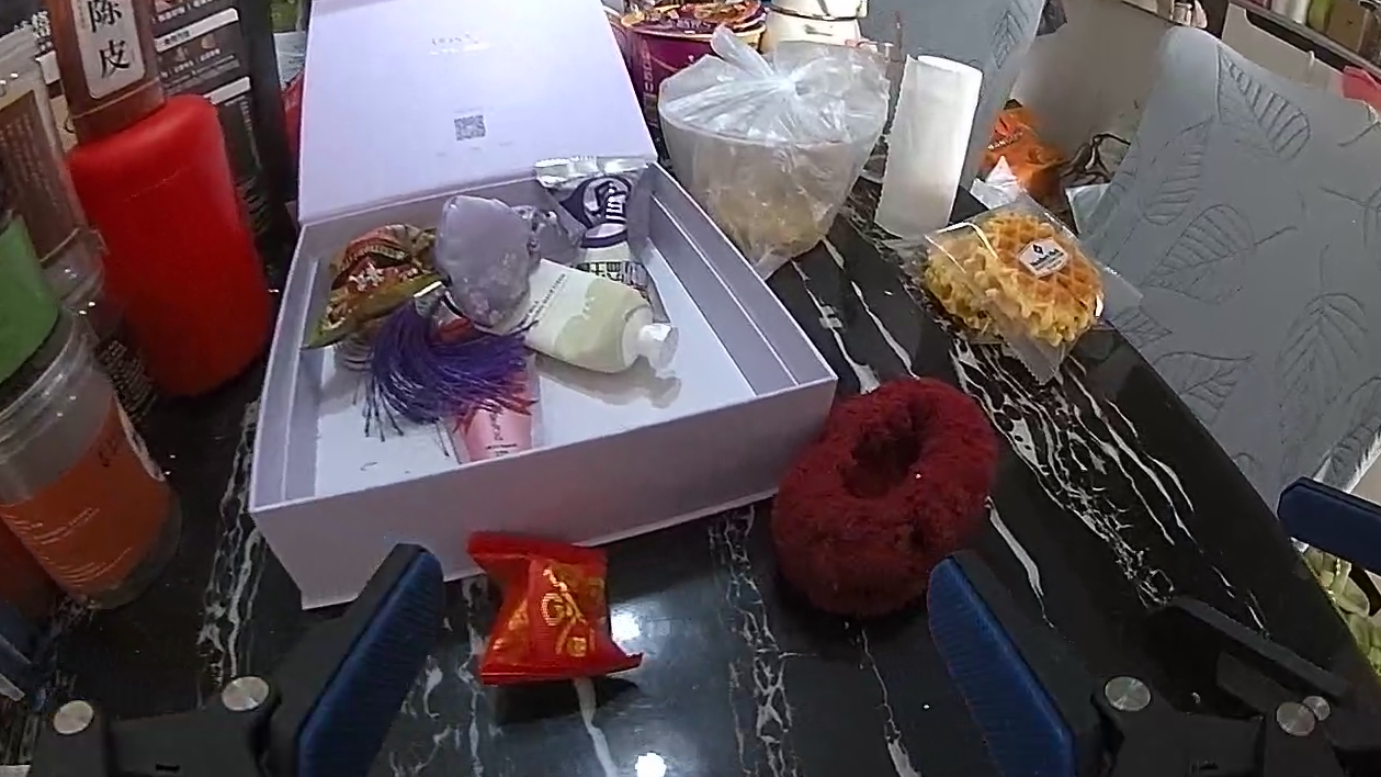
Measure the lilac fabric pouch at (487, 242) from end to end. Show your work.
Physical size ≈ 6.0 cm
Endpoints: (471, 322), (496, 200)
Size in pixels = √((496 - 471)² + (322 - 200)²) = 125 px
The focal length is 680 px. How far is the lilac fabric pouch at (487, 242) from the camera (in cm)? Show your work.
Distance from the camera = focal length · physical size / size in pixels = 680 · 6.0 / 125 = 32.6 cm
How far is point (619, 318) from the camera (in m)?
0.314
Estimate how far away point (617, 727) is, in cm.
20.1
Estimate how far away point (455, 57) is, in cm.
40.8
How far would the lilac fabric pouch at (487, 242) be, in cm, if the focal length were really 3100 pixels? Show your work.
Distance from the camera = focal length · physical size / size in pixels = 3100 · 6.0 / 125 = 148.8 cm
